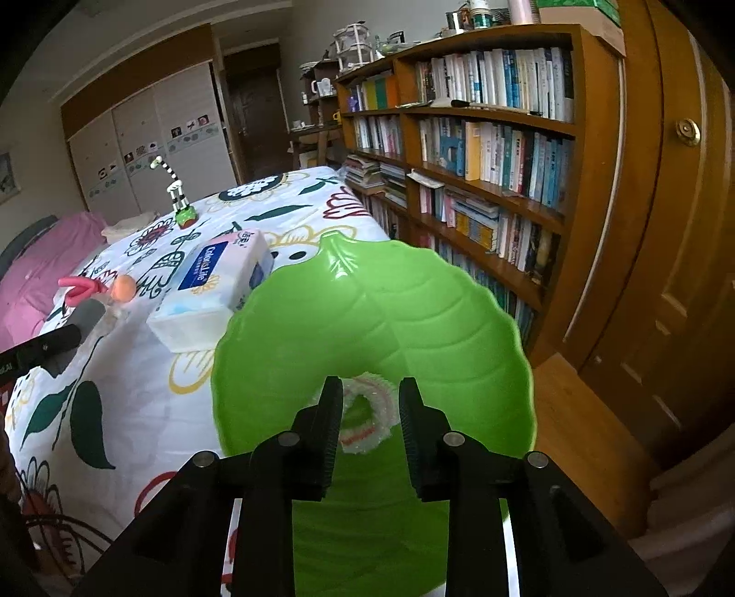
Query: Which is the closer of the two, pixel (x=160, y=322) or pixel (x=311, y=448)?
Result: That would be pixel (x=311, y=448).
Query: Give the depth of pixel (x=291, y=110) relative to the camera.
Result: Close to 144.9 inches.
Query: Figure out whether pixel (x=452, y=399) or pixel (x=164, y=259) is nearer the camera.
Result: The closer one is pixel (x=452, y=399).
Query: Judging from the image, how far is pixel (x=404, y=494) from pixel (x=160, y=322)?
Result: approx 8.6 inches
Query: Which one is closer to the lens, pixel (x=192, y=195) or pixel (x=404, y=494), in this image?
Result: Pixel (x=404, y=494) is closer to the camera.
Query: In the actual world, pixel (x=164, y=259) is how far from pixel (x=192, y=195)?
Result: ~139.6 inches
